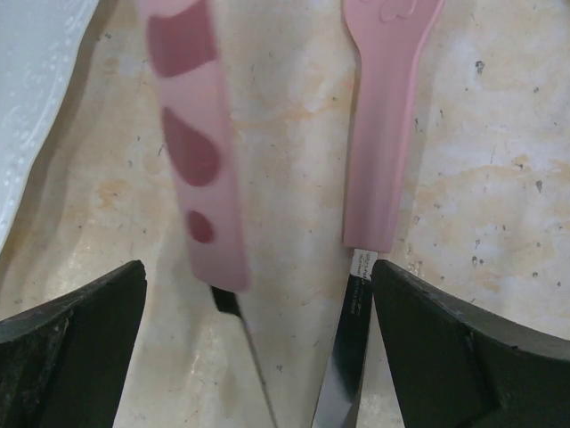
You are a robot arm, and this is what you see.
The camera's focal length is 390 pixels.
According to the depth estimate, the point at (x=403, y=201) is 16.5 centimeters from the camera.
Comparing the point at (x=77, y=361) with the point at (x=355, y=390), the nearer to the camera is the point at (x=77, y=361).
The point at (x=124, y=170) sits 16.8 centimeters from the camera.
